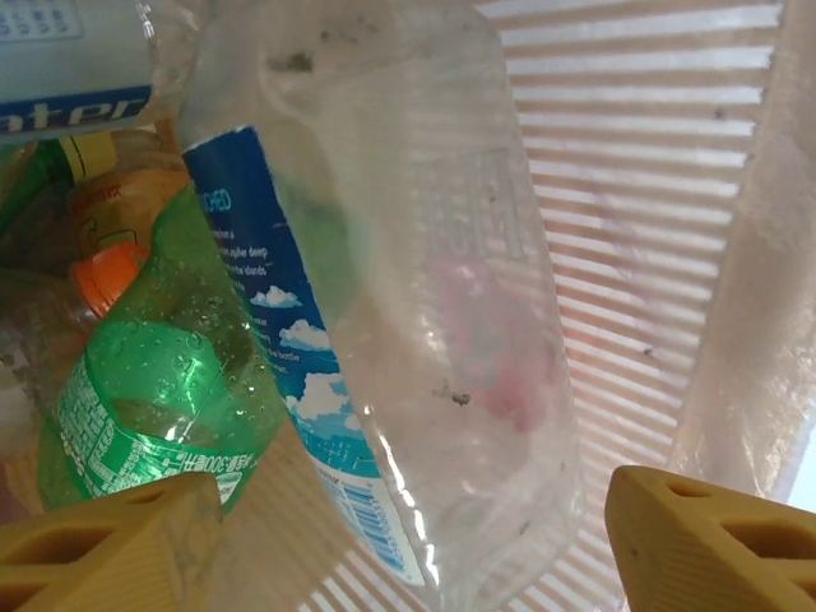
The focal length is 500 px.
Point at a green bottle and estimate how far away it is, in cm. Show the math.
Pixel: (166, 383)
Opposite edges: (93, 333), (273, 434)
Size in pixels = √((273 − 93)² + (434 − 333)²) = 206 px
Physical size ≈ 5.6 cm
Distance from the camera = focal length × physical size ÷ size in pixels = 500 × 5.6 ÷ 206 = 13.6 cm
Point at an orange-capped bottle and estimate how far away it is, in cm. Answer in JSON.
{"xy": [109, 274], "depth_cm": 16.5}
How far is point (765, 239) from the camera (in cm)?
8.8
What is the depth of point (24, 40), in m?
0.08
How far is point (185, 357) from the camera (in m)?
0.13
